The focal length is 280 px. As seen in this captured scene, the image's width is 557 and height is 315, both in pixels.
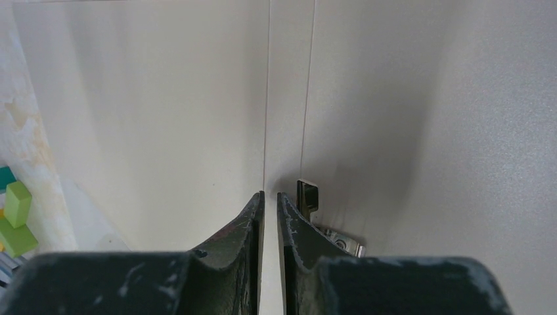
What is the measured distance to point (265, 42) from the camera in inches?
5.09

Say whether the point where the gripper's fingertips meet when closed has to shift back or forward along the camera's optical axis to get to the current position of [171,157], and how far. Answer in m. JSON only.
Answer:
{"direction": "forward", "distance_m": 0.037}

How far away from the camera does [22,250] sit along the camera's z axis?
0.367 m

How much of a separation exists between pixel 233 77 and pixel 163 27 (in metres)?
0.052

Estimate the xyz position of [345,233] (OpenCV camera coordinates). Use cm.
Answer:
(3.3, 3.7, 14.1)

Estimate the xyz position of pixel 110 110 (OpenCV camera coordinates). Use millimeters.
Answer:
(-121, -35, 202)

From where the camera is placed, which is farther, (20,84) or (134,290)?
(20,84)

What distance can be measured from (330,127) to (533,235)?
0.086m

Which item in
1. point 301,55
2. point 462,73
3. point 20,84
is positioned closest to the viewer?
point 462,73

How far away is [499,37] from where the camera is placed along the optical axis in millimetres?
90

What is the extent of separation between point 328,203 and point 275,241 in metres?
0.045

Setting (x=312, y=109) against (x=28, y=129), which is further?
(x=28, y=129)

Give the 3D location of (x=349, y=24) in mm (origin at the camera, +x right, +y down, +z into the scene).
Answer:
(28, -53, 110)

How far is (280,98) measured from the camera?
135 mm

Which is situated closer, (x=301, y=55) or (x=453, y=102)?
(x=453, y=102)

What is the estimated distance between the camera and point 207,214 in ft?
0.613

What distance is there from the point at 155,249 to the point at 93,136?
0.341 feet

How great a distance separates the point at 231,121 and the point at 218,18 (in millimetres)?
50

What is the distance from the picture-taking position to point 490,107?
9.7 cm

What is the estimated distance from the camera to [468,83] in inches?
3.85

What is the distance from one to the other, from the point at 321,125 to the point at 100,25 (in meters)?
0.159

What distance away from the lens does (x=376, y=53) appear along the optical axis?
109mm

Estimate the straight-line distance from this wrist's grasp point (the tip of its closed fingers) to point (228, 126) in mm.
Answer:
45

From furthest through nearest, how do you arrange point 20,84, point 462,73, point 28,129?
point 28,129
point 20,84
point 462,73

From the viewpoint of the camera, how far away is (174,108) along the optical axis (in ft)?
0.559

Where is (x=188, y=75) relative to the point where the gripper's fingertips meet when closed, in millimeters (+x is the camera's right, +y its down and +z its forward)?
(-46, -67, 8)

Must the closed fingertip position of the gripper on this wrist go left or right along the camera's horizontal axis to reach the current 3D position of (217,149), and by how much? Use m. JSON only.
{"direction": "left", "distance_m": 0.031}
